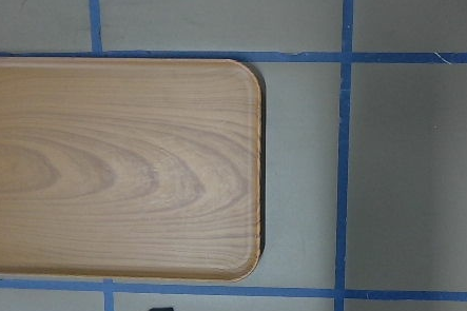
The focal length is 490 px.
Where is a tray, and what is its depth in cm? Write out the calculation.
Location: (103, 167)
Edges: (104, 275), (106, 59)
Size in pixels = sqrt((106 - 104)^2 + (275 - 59)^2) = 216 px
Real size ≈ 22.3 cm
Depth = focal length * real size / size in pixels = 490 * 22.3 / 216 = 50.6 cm
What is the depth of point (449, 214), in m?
0.49
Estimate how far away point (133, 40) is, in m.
0.47
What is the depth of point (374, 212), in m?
0.49
